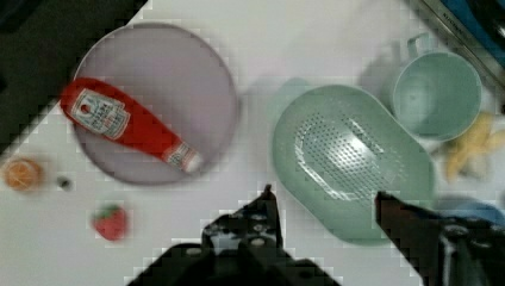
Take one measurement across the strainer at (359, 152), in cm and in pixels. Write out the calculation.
Real size ≈ 17.9 cm
Edges: (304, 205), (394, 121)
Apparent size = √((394 − 304)² + (205 − 121)²) = 123 px
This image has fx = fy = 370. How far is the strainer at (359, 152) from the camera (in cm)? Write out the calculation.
Depth = focal length × real size ÷ apparent size = 370 × 17.9 ÷ 123 = 53.8 cm
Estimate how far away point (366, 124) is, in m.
0.539
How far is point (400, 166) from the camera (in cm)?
54.3
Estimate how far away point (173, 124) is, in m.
0.563
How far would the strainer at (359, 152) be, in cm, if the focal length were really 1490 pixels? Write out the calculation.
Depth = focal length × real size ÷ apparent size = 1490 × 17.9 ÷ 123 = 216.8 cm
